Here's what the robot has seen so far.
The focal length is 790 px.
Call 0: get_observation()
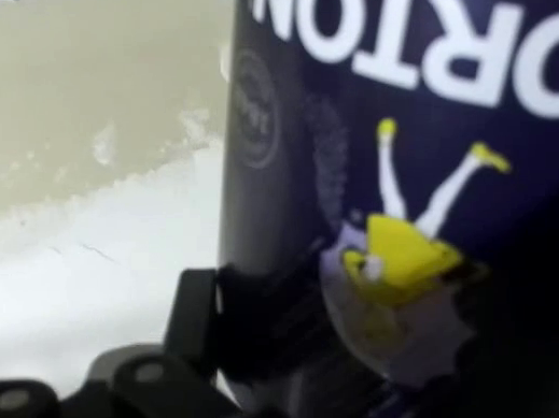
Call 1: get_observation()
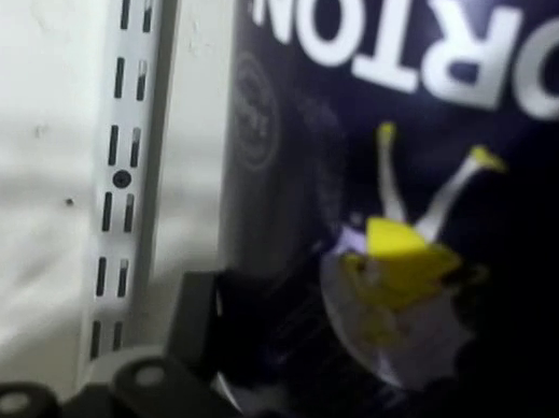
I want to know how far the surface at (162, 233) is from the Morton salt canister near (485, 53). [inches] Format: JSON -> {"answer_in": 11.9}
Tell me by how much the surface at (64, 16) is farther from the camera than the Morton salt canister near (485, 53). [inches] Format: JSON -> {"answer_in": 10.5}
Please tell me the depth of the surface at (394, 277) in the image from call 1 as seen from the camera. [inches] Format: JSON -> {"answer_in": 4.2}
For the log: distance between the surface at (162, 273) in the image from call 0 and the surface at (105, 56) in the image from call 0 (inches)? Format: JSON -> {"answer_in": 4.1}
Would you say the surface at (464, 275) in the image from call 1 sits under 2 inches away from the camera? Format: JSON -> {"answer": false}
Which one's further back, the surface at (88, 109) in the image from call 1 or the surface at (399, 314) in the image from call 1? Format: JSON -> {"answer": "surface at (88, 109) in the image from call 1"}
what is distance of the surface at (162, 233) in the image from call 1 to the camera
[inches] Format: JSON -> {"answer_in": 14.9}
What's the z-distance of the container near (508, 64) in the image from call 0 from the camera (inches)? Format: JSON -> {"answer_in": 3.7}
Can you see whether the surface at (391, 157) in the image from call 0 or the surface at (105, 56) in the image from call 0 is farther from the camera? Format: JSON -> {"answer": "surface at (105, 56) in the image from call 0"}
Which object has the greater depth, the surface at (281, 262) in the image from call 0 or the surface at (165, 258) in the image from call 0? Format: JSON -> {"answer": "surface at (165, 258) in the image from call 0"}
